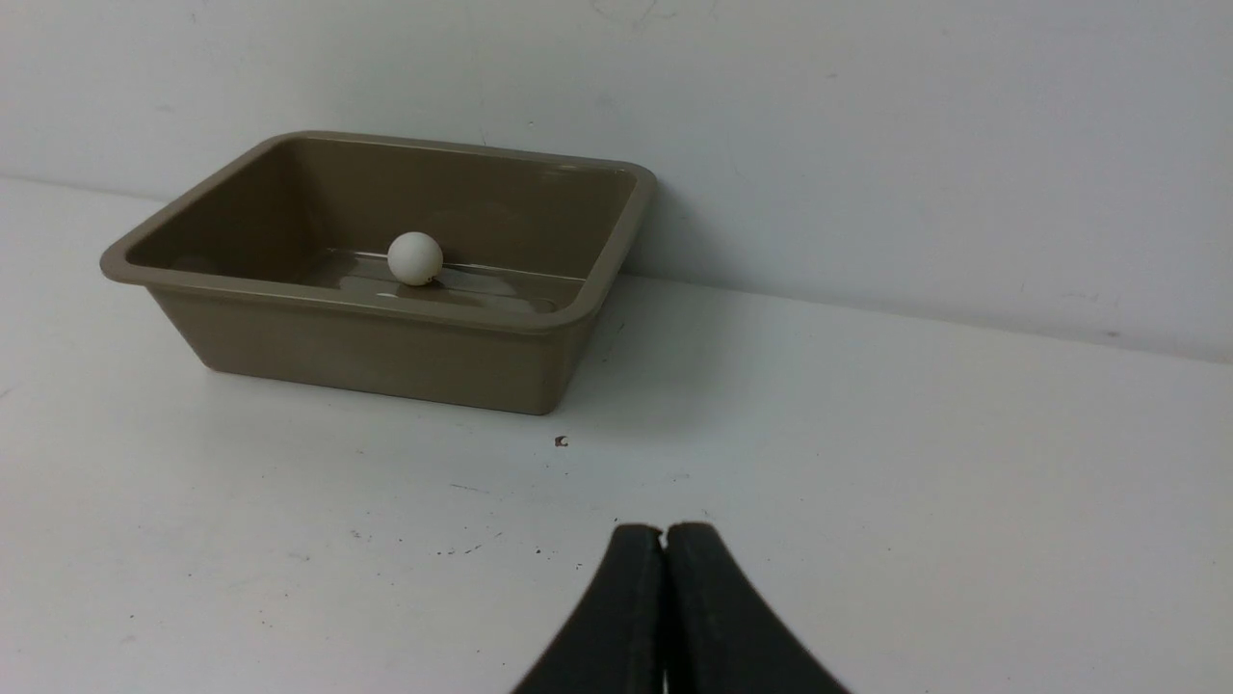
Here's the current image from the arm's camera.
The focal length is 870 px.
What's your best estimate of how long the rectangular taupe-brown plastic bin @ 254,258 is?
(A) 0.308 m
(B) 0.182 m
A
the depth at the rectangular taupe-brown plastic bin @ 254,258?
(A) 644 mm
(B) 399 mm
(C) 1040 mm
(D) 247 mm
A
